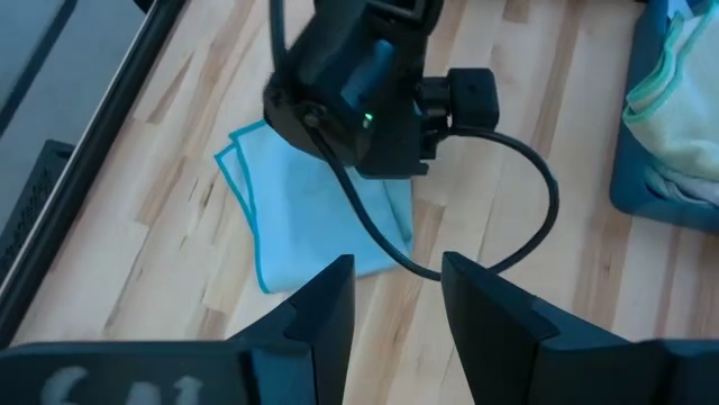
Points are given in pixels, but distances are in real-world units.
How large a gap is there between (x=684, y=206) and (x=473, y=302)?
1.082 ft

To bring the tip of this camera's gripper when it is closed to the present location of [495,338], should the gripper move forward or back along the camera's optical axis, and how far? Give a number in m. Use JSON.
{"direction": "back", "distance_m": 0.038}

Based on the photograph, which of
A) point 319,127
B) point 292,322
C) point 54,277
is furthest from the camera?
point 54,277

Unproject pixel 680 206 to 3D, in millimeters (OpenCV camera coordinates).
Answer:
(269, 0, 305)

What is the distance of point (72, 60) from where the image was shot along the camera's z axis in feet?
5.086

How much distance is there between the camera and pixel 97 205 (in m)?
0.424

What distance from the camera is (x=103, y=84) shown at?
1.500m

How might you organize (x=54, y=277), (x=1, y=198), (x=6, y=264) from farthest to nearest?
(x=1, y=198) > (x=6, y=264) > (x=54, y=277)

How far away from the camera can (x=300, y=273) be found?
378 mm

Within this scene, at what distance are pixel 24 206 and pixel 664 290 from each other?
1060 mm

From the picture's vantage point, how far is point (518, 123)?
15.48 inches

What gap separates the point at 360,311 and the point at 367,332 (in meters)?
0.022

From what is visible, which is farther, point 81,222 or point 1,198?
point 1,198

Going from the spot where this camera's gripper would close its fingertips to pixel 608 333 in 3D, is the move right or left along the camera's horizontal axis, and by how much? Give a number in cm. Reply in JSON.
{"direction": "right", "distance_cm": 3.2}

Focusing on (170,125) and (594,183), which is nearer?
(594,183)

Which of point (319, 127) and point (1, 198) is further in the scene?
point (1, 198)

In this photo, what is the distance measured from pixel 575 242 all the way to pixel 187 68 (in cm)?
49.1

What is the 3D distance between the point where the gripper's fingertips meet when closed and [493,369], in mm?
42

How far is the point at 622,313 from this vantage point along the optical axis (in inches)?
13.27

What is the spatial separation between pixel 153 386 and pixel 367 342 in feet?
1.115

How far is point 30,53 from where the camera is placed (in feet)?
5.193

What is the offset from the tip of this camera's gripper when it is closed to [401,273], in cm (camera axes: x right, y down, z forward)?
(2.9, 4.9, 25.9)

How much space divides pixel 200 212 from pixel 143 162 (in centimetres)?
10.1

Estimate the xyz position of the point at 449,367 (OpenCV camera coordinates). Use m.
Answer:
(0.082, 0.152, 0.342)

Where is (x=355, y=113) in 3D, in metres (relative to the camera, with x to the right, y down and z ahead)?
(-0.004, -0.048, 0.187)

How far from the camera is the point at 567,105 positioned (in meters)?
0.392

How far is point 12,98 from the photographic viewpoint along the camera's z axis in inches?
60.46
